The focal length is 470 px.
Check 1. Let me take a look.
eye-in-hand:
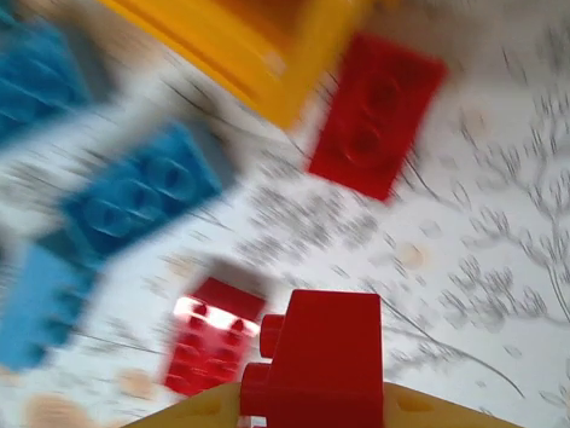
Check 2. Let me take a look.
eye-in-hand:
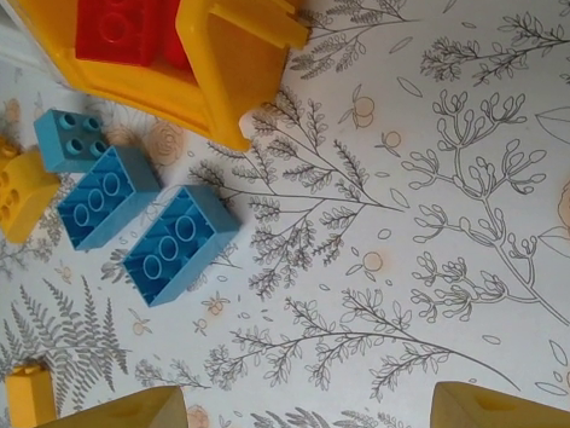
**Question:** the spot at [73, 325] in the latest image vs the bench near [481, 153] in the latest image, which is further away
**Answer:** the spot at [73, 325] in the latest image

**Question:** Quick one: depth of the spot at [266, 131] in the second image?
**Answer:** 23.9 centimetres

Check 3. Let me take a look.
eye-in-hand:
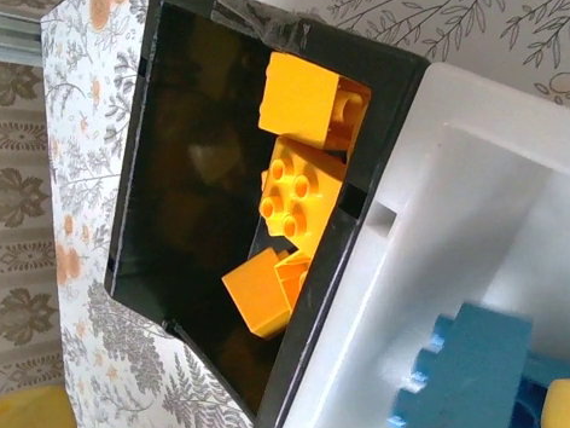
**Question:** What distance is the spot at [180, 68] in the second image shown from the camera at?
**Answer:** 22.1 centimetres

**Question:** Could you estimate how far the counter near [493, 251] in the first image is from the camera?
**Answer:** 17.7 centimetres

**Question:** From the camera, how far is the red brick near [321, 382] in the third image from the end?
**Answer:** 7.5 centimetres

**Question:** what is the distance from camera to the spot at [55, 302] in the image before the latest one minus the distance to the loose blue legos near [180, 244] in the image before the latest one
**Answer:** 8.8 centimetres

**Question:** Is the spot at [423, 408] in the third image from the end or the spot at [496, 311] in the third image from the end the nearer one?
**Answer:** the spot at [423, 408] in the third image from the end

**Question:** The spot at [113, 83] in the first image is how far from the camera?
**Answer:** 19.1 centimetres

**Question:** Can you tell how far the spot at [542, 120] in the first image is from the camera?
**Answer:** 16.2 centimetres

